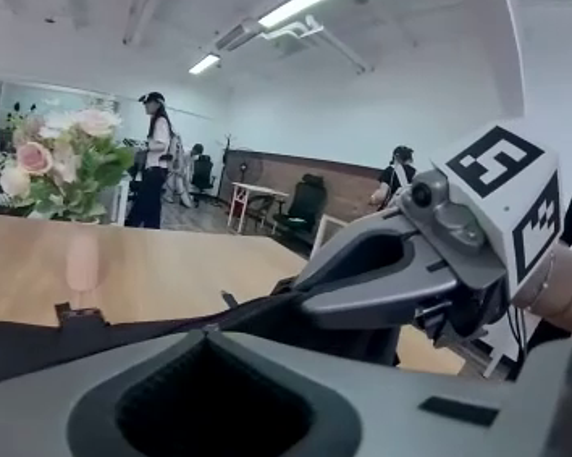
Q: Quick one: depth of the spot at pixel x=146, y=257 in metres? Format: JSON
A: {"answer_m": 0.52}
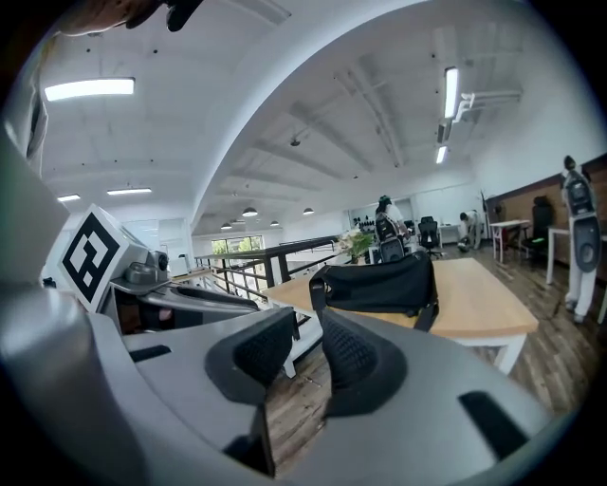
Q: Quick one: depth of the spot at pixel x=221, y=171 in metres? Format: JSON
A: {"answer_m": 1.71}
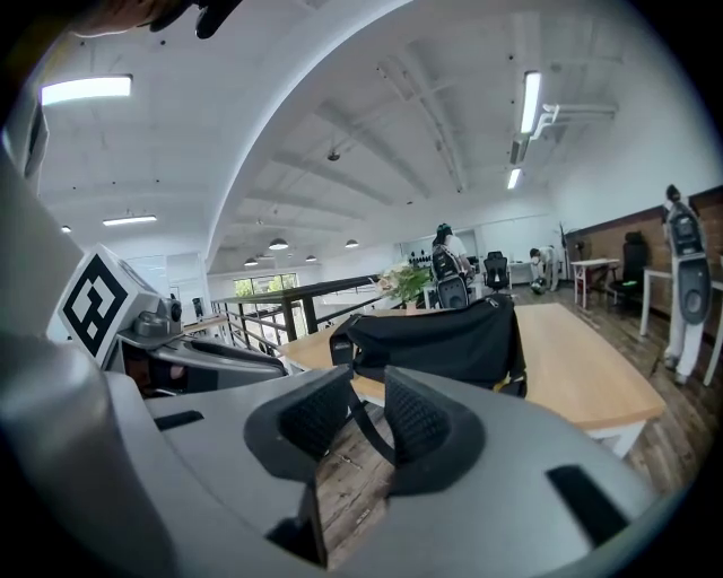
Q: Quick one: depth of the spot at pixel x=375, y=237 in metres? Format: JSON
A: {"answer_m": 6.21}
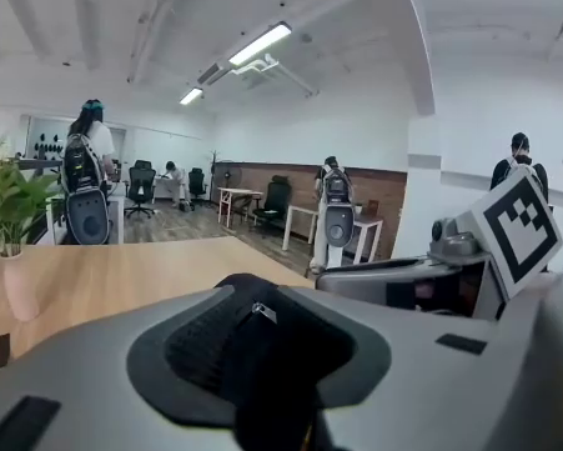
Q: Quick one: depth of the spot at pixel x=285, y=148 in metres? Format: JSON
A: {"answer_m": 3.55}
